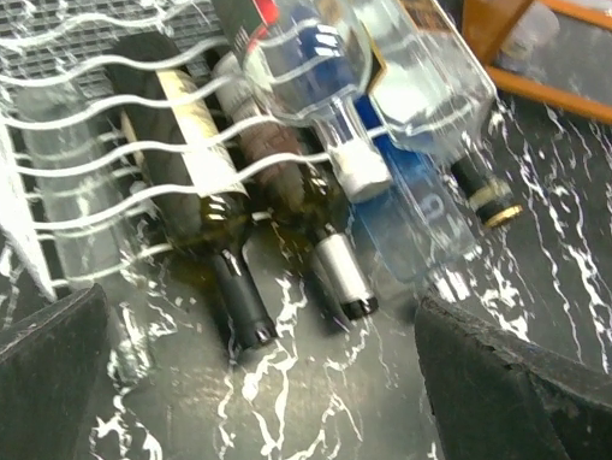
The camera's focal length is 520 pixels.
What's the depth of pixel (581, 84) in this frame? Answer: 0.681 meters
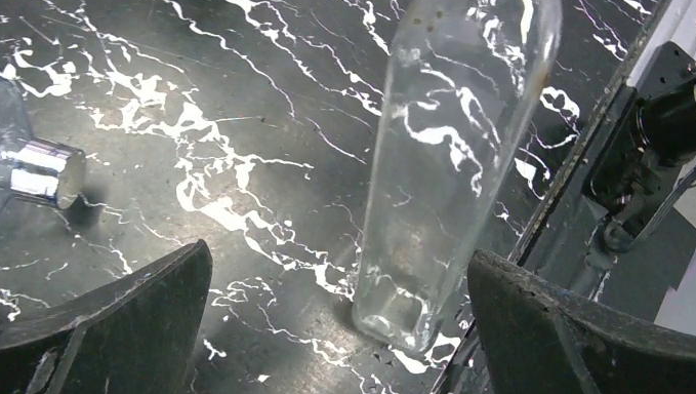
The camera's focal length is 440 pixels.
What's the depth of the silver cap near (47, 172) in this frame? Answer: 0.217 meters
